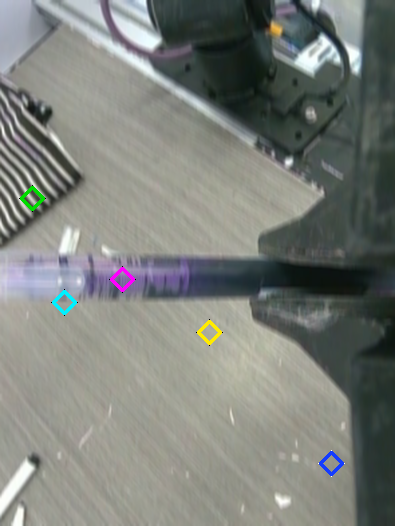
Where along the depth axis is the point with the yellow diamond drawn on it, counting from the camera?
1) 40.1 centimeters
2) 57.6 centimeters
1
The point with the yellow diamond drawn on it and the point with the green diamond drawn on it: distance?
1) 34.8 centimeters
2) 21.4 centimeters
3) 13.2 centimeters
2
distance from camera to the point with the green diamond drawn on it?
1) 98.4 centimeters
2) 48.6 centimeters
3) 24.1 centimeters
2
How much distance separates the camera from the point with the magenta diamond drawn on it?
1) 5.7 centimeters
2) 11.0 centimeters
2
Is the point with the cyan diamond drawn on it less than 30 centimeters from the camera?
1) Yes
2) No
2
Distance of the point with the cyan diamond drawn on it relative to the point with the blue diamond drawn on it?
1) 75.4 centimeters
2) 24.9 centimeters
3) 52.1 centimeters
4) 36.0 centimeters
2
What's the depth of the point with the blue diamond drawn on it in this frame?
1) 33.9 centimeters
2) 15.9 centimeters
1
